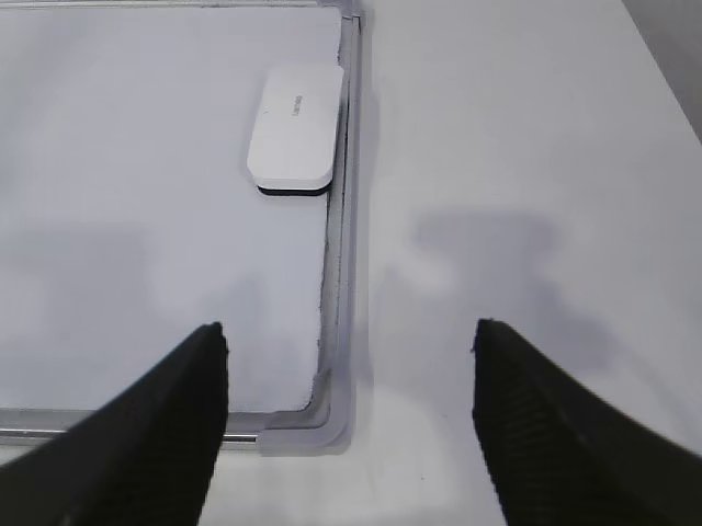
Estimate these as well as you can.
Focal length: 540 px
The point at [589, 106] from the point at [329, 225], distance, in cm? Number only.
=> 24.7
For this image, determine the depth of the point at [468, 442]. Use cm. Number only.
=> 28.8
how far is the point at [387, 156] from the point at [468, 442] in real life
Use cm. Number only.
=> 21.8
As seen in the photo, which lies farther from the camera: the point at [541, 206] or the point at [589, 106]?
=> point at [589, 106]
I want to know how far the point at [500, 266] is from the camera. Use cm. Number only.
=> 35.4
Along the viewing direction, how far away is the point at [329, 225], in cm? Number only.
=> 36.5
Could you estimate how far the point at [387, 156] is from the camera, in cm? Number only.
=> 41.5
